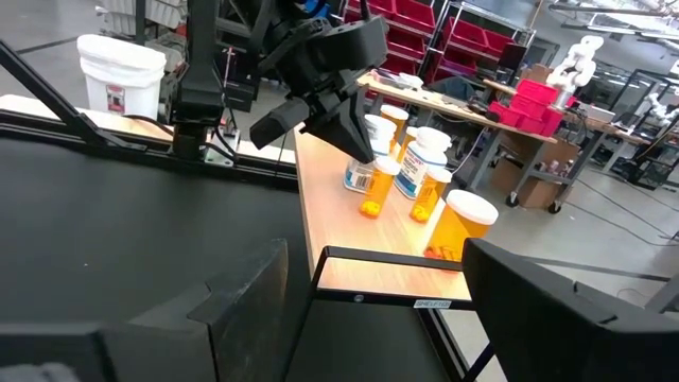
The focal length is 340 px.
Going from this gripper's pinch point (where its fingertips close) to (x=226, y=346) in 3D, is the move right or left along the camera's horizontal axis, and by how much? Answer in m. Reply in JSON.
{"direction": "left", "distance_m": 0.032}

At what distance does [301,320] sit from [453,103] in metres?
2.840

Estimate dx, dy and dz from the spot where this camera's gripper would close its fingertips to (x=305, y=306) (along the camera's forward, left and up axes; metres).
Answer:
(0.153, 0.038, -0.069)

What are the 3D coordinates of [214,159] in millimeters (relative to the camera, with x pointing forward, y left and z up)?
(628, 232, 60)

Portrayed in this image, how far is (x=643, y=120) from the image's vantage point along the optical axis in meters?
4.349

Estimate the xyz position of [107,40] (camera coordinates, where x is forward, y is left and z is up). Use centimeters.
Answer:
(197.1, 135.7, 88.0)

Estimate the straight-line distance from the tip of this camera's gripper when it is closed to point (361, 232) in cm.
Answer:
22.7

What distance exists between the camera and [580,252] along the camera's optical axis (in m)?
2.869

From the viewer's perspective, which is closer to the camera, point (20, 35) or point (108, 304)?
point (108, 304)

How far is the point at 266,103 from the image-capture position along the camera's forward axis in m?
3.714

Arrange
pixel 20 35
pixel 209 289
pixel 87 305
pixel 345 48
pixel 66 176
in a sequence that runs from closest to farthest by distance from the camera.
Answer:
pixel 209 289
pixel 345 48
pixel 87 305
pixel 66 176
pixel 20 35

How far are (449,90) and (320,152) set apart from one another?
300.9cm

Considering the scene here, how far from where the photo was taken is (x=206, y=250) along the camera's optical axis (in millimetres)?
456

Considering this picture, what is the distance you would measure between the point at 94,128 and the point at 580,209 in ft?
14.774

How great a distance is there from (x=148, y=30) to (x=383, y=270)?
2685 mm

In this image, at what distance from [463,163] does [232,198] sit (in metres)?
3.136

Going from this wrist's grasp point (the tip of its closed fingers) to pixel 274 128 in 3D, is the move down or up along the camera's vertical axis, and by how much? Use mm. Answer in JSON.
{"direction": "up", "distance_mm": 71}

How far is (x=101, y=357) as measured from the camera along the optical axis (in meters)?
0.035

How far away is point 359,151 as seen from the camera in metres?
0.360

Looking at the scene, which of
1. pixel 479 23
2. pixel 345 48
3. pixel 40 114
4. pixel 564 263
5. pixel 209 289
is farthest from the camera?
pixel 479 23

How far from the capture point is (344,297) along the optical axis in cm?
25.9

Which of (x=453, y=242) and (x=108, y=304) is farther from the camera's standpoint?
(x=108, y=304)

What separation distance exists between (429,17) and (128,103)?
3438 mm

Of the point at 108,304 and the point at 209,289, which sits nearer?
the point at 209,289

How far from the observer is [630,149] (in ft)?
17.114

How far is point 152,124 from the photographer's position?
2.315ft

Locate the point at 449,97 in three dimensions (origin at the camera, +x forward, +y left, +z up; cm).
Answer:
(310.7, -98.1, 86.4)
